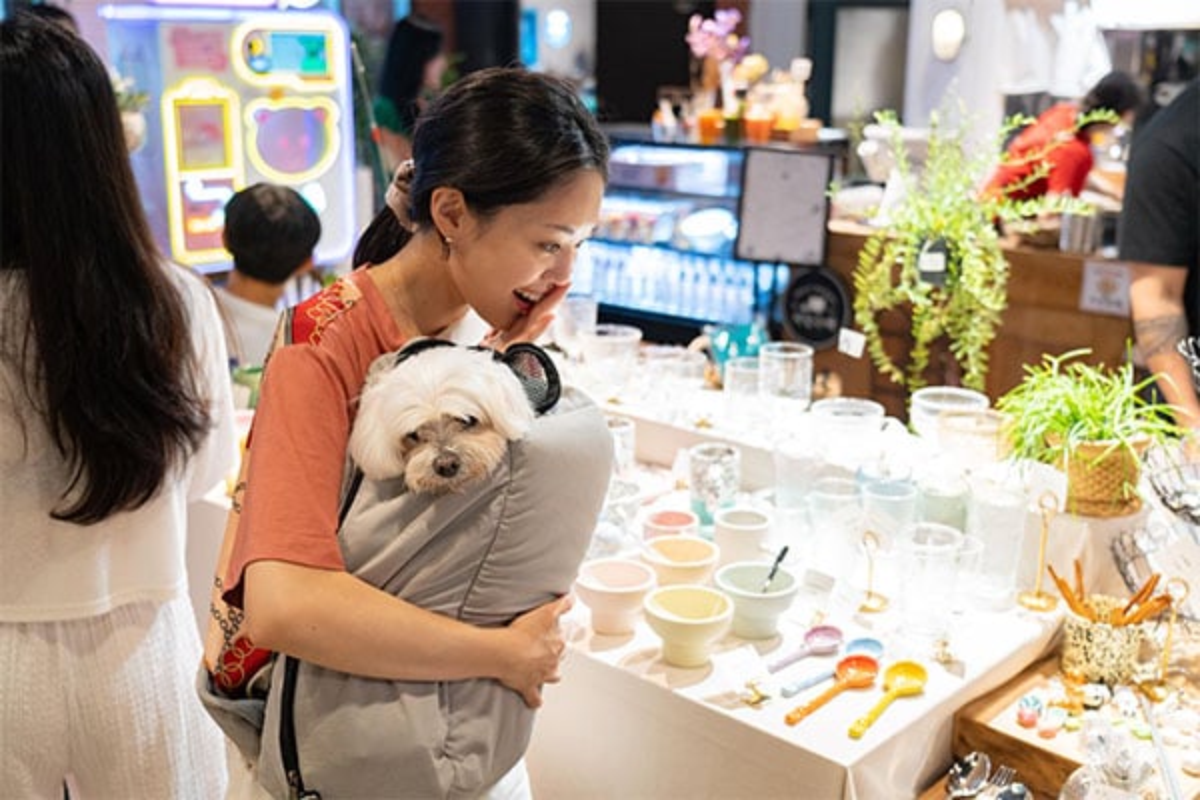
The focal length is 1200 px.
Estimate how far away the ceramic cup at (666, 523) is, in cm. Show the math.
Opposite edges: (642, 525), (696, 519)
Real size parallel to the image plane ≈ 9.9 cm
Size in pixels = √((696 - 642)² + (525 - 519)²) = 54 px
Distance from the camera = focal length · real size / size in pixels = 1200 · 9.9 / 54 = 220.0 cm
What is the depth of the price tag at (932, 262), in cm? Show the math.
Opposite edges: (933, 240), (933, 286)
Real size parallel to the image plane ≈ 10.7 cm
Size in pixels = 286 - 240 = 46 px
Distance from the camera = focal length · real size / size in pixels = 1200 · 10.7 / 46 = 279.1 cm
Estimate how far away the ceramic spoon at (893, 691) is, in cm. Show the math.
Opposite edges: (847, 731), (928, 672)
Real size parallel to the image plane ≈ 14.9 cm
Size in pixels = √((928 - 847)² + (731 - 672)²) = 100 px
Distance from the camera = focal length · real size / size in pixels = 1200 · 14.9 / 100 = 178.8 cm
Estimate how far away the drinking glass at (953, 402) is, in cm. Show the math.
Opposite edges: (913, 431), (983, 394)
Real size parallel to the image plane ≈ 15.9 cm
Size in pixels = √((983 - 913)² + (431 - 394)²) = 79 px
Distance from the camera = focal length · real size / size in pixels = 1200 · 15.9 / 79 = 241.5 cm
